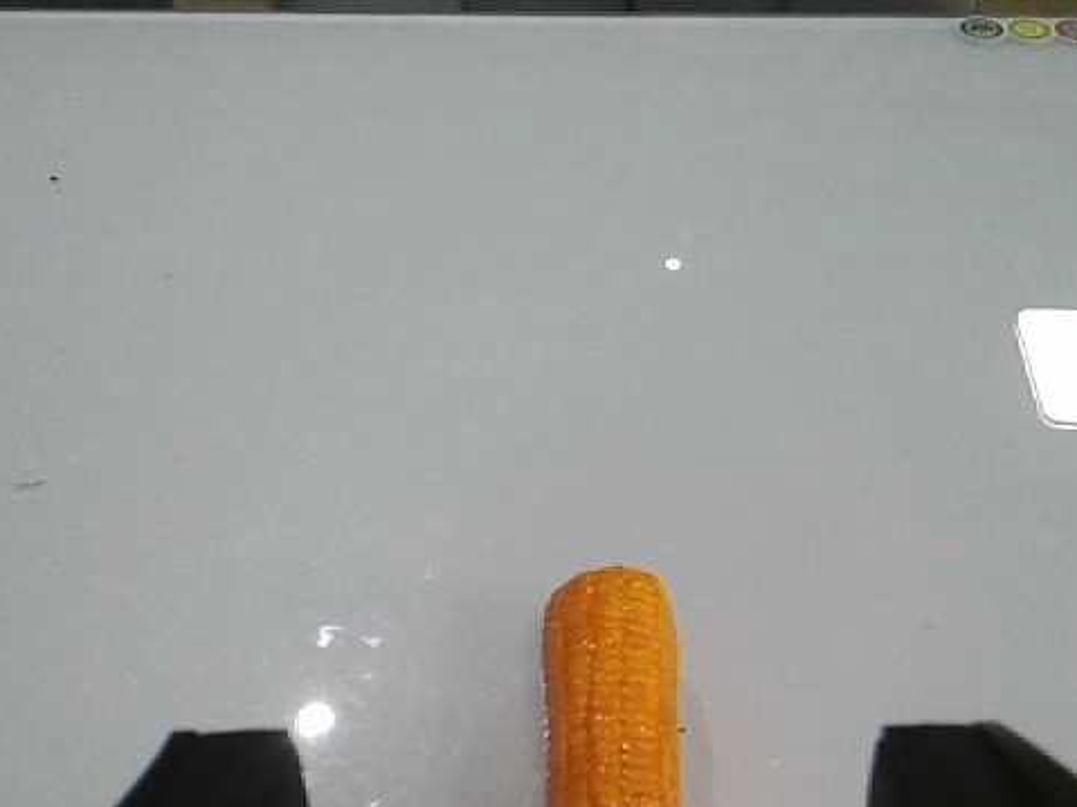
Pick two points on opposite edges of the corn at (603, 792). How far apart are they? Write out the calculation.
Real size ≈ 3.8 cm
Edge pixels: (547, 794), (677, 790)
Size in pixels = √((677 − 547)² + (794 − 790)²) = 130 px
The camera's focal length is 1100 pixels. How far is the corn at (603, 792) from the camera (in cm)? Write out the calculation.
Depth = focal length × real size / size in pixels = 1100 × 3.8 / 130 = 32.2 cm
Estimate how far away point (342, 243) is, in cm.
54.9
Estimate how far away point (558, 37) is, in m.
0.68
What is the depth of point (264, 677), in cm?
38.8
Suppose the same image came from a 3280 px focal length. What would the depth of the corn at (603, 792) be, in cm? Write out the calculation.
Depth = focal length × real size / size in pixels = 3280 × 3.8 / 130 = 95.9 cm
